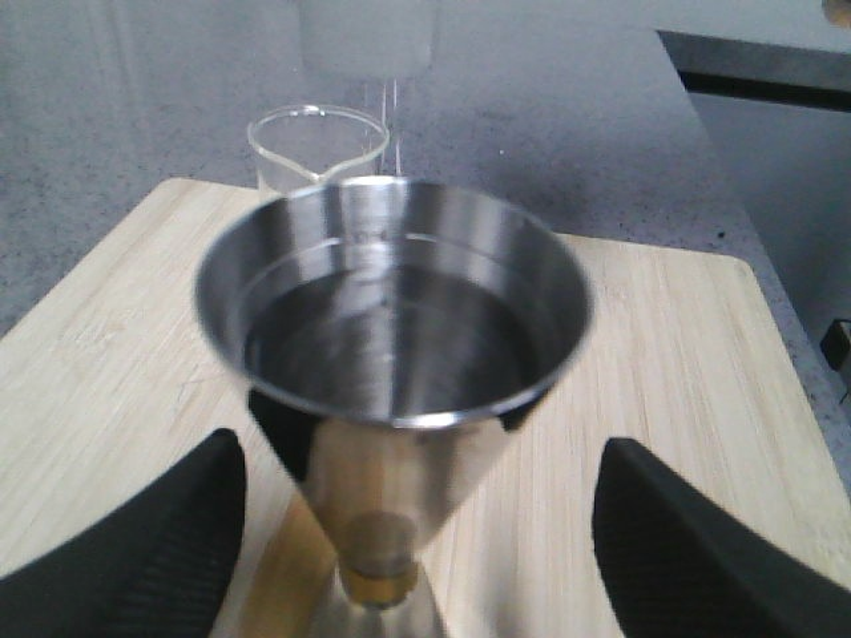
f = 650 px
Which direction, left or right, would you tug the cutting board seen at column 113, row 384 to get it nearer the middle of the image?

right

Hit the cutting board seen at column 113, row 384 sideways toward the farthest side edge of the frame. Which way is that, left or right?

right

